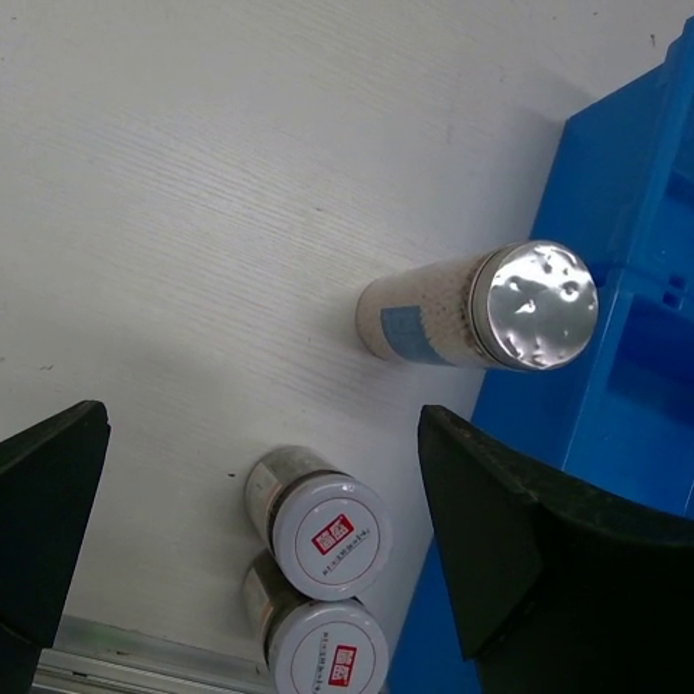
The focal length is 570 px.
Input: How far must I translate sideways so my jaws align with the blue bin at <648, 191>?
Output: Laterally, the blue bin at <648, 191> lies away from the gripper tips by 203 mm to the right.
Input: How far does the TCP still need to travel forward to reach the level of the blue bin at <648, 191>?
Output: Projected onto the approach axis, the distance from the fingertips to the blue bin at <648, 191> comes to 179 mm.
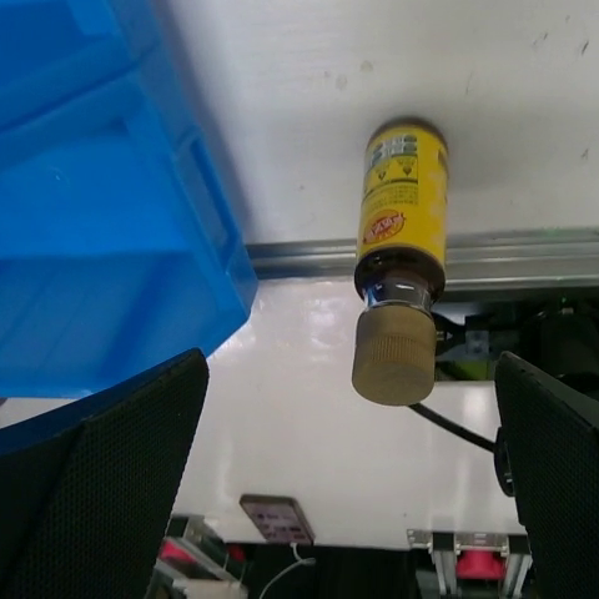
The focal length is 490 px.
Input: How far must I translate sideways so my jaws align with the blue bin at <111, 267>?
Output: Laterally, the blue bin at <111, 267> lies away from the gripper tips by 172 mm to the left.
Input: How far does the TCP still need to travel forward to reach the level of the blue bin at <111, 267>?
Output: Projected onto the approach axis, the distance from the fingertips to the blue bin at <111, 267> comes to 147 mm.
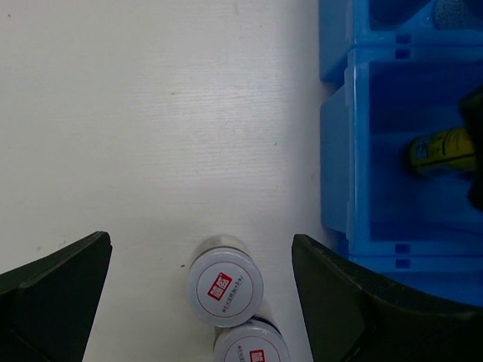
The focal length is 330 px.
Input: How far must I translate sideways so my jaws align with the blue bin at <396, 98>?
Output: Laterally, the blue bin at <396, 98> lies away from the gripper tips by 185 mm to the right.
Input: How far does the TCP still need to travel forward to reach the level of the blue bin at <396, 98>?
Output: Projected onto the approach axis, the distance from the fingertips to the blue bin at <396, 98> comes to 201 mm.
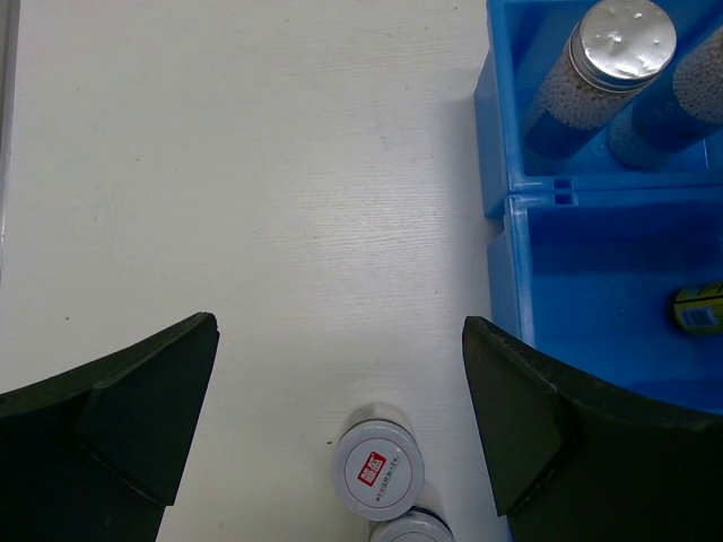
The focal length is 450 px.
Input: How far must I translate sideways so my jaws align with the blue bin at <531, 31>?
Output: Laterally, the blue bin at <531, 31> lies away from the gripper tips by 142 mm to the right.
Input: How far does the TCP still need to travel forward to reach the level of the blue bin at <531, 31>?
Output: Projected onto the approach axis, the distance from the fingertips to the blue bin at <531, 31> comes to 283 mm.
